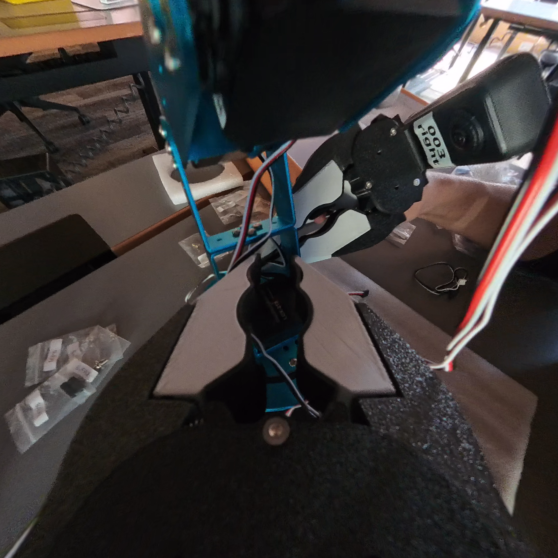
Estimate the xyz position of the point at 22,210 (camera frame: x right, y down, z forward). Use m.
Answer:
(-0.365, -0.098, 0.333)

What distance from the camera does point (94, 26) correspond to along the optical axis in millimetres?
682

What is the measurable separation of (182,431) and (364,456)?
0.039 meters

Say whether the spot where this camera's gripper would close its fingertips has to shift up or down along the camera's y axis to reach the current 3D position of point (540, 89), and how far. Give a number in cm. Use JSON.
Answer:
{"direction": "up", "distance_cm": 7.0}

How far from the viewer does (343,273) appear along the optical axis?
310 millimetres

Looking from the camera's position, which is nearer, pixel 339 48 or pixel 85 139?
pixel 339 48

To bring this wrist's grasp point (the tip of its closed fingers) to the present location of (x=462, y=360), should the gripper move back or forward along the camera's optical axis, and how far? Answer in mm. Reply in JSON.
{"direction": "forward", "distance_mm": 104}

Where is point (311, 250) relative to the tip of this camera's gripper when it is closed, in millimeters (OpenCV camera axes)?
(27, -8, 36)

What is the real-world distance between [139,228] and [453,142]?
35.8cm

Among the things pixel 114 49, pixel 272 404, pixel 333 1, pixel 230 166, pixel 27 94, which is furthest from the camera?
pixel 114 49

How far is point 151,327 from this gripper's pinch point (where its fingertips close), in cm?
18.6

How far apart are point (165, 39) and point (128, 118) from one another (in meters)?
2.456

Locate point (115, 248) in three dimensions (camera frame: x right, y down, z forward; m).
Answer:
(-0.218, -0.041, 0.313)

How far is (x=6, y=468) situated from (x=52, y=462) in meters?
0.033

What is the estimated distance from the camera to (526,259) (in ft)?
1.077

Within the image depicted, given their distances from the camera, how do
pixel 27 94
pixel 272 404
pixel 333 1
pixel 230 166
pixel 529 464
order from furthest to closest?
pixel 27 94
pixel 230 166
pixel 529 464
pixel 272 404
pixel 333 1

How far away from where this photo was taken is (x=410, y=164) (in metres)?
0.187

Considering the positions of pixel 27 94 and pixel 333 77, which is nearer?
pixel 333 77

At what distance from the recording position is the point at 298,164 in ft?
1.127

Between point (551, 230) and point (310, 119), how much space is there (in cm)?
42.9

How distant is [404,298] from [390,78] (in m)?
0.286

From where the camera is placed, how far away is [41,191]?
3.863ft

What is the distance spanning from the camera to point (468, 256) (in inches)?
13.64

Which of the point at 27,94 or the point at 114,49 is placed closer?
the point at 27,94

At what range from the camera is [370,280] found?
0.307 metres

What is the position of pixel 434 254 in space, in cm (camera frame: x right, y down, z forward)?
(22.8, -3.6, 34.3)

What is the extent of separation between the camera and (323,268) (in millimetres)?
312
